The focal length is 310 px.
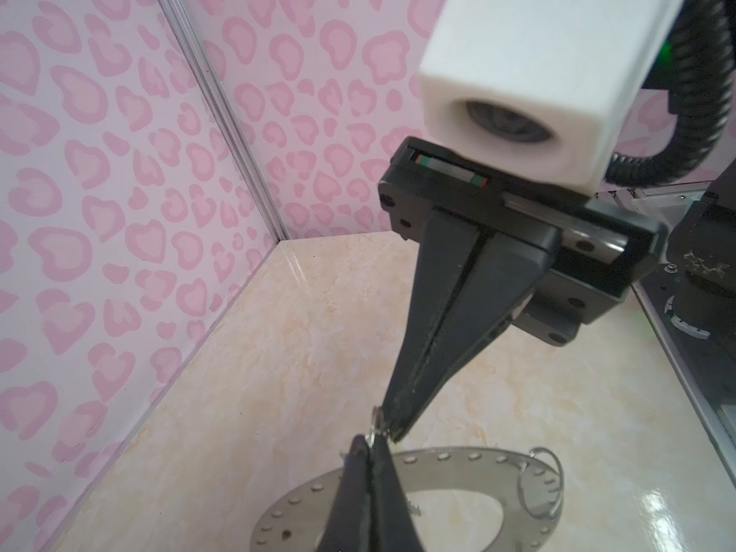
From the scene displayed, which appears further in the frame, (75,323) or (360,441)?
(75,323)

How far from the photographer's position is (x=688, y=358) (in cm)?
34.5

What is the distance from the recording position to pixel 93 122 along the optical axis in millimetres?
473

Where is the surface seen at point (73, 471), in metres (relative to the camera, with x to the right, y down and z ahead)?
(-0.414, 0.258, 0.436)

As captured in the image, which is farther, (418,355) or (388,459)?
(418,355)

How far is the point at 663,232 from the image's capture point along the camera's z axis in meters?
0.102

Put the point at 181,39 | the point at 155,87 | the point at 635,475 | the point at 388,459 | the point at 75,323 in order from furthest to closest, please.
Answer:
1. the point at 181,39
2. the point at 155,87
3. the point at 75,323
4. the point at 635,475
5. the point at 388,459

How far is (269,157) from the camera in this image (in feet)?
2.457

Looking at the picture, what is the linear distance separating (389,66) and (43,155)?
0.553 metres

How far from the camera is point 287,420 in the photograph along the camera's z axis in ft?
1.396

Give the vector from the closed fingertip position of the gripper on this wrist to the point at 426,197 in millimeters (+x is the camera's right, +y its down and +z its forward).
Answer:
(23, -79, 26)

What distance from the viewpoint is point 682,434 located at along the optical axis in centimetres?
30.1

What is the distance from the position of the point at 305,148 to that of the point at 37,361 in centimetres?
57.0

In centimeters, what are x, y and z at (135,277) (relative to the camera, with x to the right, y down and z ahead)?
(-39.2, 0.2, 52.4)

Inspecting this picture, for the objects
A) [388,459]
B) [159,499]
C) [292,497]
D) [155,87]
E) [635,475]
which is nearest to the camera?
[388,459]

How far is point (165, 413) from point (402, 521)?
1.844 ft

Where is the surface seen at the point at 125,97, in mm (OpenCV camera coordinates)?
(-405, -280, 518)

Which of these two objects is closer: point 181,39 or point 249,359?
point 249,359

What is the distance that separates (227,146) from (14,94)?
35.5 cm

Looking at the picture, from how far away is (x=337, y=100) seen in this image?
0.637 metres

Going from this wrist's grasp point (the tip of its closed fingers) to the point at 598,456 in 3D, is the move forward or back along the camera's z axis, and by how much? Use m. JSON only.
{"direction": "forward", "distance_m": 0.210}

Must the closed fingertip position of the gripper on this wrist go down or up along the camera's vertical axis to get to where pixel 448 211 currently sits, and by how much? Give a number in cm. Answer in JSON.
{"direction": "up", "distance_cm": 7.3}

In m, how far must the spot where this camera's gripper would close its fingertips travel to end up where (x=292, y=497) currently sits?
0.034

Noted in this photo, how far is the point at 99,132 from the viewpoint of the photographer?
481 millimetres

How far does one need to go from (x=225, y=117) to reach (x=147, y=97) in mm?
157

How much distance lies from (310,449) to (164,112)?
0.611 metres

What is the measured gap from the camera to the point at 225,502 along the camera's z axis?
0.367 metres
